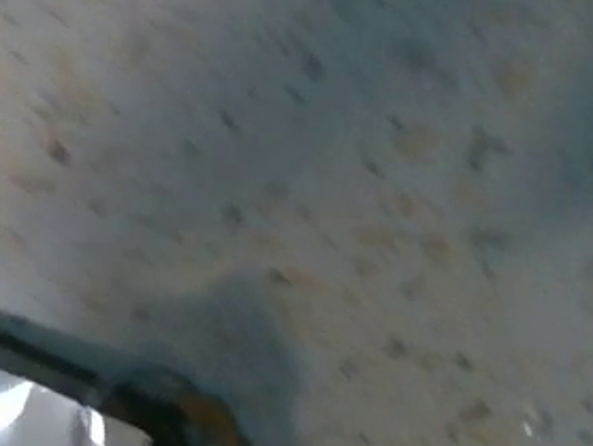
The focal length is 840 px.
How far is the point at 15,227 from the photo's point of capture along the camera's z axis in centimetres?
10.0

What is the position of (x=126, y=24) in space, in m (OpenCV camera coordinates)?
(-0.019, -0.022, 0.095)

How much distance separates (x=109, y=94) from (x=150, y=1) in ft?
0.04

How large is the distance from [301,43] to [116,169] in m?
0.03

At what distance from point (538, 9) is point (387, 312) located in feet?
0.12

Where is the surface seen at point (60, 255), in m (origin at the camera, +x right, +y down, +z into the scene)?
(-0.029, 0.004, 0.100)

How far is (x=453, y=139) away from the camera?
97 millimetres

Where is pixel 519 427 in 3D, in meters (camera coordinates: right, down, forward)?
(0.026, 0.025, 0.104)

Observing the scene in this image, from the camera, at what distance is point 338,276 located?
0.329ft

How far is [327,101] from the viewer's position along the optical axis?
0.316 ft

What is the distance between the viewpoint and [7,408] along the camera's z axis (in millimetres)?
103

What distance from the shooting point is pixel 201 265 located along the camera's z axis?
10.0cm

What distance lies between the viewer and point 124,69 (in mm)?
96

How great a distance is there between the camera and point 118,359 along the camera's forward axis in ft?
0.34

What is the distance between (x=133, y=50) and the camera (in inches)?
3.76

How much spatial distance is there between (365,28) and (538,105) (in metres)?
0.02

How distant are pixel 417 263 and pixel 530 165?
0.02 m

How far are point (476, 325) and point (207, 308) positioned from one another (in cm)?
3.1
